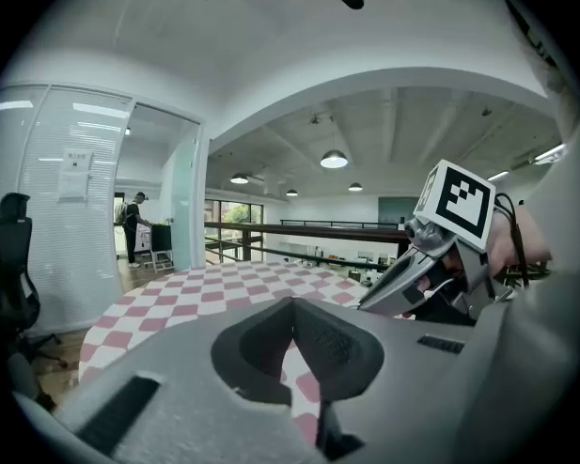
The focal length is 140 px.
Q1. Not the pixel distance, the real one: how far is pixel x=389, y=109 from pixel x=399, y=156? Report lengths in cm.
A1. Roughly 287.8 centimetres in a straight line.

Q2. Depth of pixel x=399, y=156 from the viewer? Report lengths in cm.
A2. About 430.8 centimetres from the camera.

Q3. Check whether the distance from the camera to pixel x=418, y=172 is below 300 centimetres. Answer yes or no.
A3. No.

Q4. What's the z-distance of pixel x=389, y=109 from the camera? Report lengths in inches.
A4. About 87.6 inches from the camera.

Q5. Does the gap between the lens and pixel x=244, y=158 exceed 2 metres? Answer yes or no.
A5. Yes.

